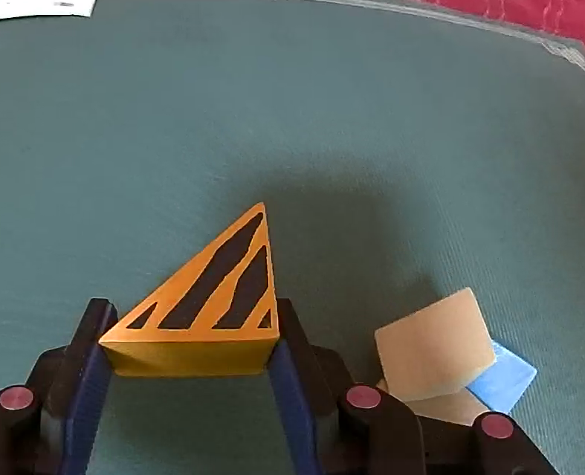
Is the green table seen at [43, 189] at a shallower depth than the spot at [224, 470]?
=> no
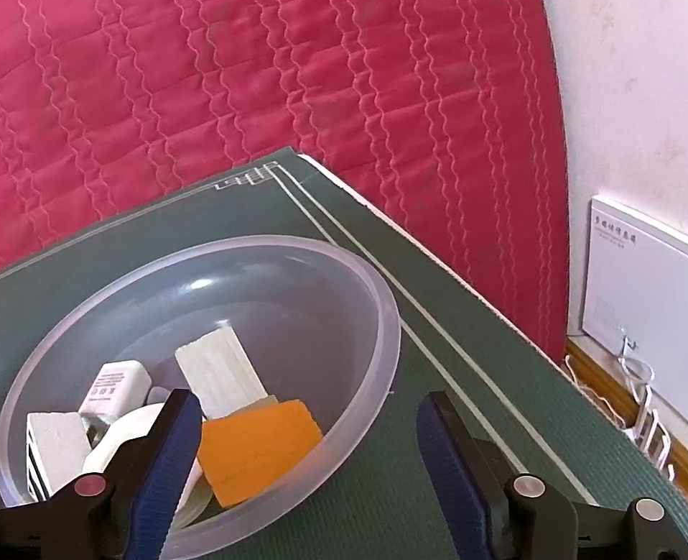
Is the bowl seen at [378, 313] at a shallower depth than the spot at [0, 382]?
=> yes
